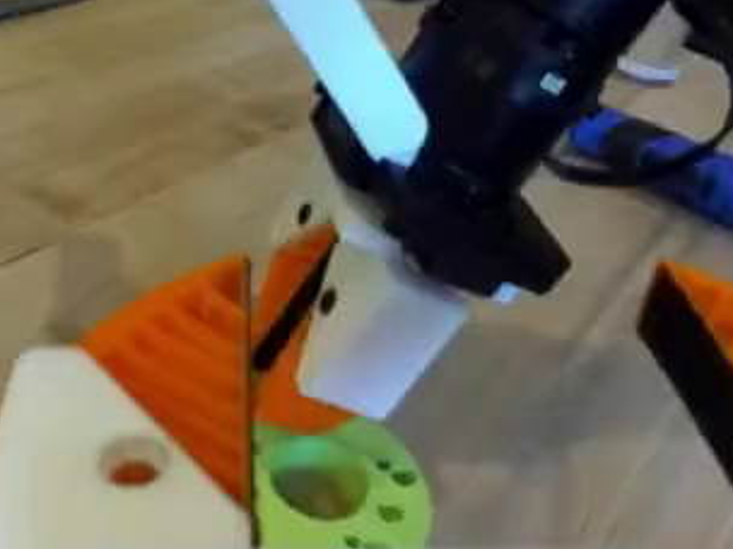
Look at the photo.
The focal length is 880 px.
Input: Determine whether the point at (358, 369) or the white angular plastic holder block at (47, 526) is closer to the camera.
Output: white angular plastic holder block at (47, 526)
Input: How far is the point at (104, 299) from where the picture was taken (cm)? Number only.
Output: 40.8
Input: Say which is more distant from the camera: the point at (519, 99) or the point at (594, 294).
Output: point at (594, 294)
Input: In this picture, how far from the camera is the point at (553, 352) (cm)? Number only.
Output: 47.4
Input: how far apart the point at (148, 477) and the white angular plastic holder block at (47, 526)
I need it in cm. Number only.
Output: 1.6
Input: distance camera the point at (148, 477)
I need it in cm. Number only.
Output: 11.1
